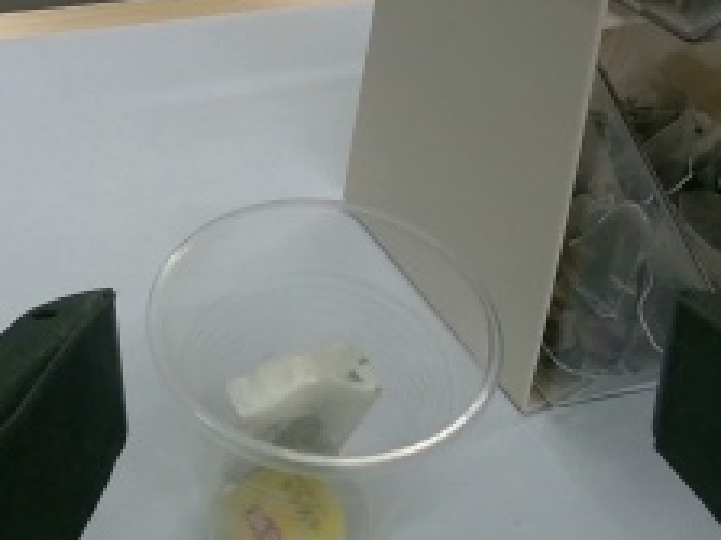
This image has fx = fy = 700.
What's the depth to the spot at (408,318)? In centimetres, please. Use a full sentence.
Answer: The distance from the camera to the spot at (408,318) comes out to 17 centimetres.
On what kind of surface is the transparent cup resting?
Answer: A plain, pale surface
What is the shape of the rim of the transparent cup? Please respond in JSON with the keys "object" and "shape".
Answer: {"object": "rim of the transparent cup", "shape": "circular"}
Given the yellow tag at (279,528) and the spot at (166,305), return the one farther from the camera. Use a full sentence.
Answer: Of the yellow tag at (279,528) and the spot at (166,305), the one with the larger depth is the yellow tag at (279,528).
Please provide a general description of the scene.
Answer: A transparent cup containing what appears to be a tea bag stands on a pale surface, with a round yellow item visible through its lower part. To the right is a box with a plain, light-coloured side panel and clear compartments holding more bags with strings. The dark fingers of a gripper are visible at the left and right edges.
